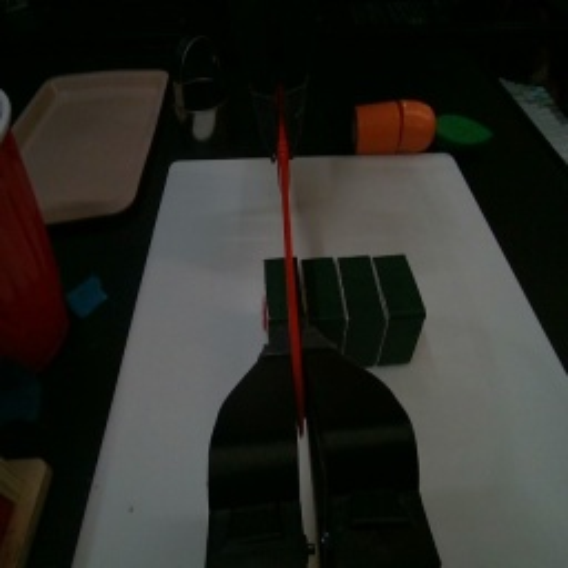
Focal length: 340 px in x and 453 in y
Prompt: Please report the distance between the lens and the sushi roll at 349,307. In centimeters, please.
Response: 17.9 centimeters

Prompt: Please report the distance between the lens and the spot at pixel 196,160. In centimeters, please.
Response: 33.2 centimeters

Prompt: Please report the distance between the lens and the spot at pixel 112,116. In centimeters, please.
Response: 37.9 centimeters

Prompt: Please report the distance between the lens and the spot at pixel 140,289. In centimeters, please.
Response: 24.1 centimeters

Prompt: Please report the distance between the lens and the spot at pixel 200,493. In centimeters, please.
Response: 16.7 centimeters

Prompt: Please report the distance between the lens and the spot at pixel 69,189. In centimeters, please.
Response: 30.3 centimeters

